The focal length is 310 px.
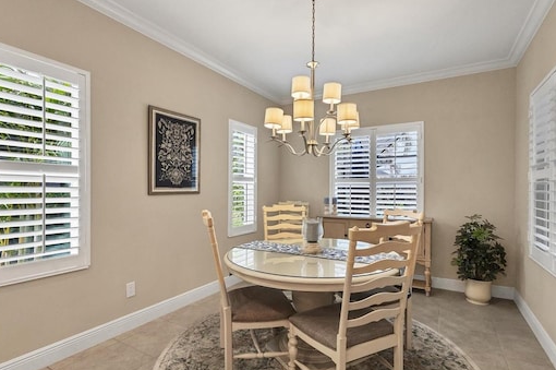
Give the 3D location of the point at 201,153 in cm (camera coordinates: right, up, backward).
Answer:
(-87, 35, -356)

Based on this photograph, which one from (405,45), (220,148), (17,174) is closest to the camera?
(17,174)

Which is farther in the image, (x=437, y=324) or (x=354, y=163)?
(x=354, y=163)

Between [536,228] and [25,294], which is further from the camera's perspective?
[536,228]

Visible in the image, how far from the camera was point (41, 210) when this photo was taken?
7.10ft

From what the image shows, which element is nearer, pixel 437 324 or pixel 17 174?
pixel 17 174

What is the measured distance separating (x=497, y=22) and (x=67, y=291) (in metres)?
4.23

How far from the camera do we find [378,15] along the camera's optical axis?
8.93 feet

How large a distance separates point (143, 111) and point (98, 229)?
3.71 ft

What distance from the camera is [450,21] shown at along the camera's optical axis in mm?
2795

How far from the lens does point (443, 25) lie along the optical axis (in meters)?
2.87

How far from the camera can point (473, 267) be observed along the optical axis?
3.34m

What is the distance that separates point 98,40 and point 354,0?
2.08 meters

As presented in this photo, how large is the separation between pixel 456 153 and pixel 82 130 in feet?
13.1

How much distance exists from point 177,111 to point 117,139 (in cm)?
75

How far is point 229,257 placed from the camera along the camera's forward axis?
2.25 metres

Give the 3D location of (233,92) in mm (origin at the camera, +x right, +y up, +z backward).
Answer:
(-574, 1204, -4107)

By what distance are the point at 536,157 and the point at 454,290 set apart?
1885 mm

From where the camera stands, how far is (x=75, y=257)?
2363 millimetres

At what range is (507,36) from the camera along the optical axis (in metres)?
3.06

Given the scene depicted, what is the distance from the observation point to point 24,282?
2.09 m

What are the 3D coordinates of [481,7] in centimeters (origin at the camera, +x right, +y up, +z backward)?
(167, 145, -257)

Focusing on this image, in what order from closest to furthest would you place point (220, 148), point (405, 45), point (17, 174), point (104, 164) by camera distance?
point (17, 174) → point (104, 164) → point (405, 45) → point (220, 148)
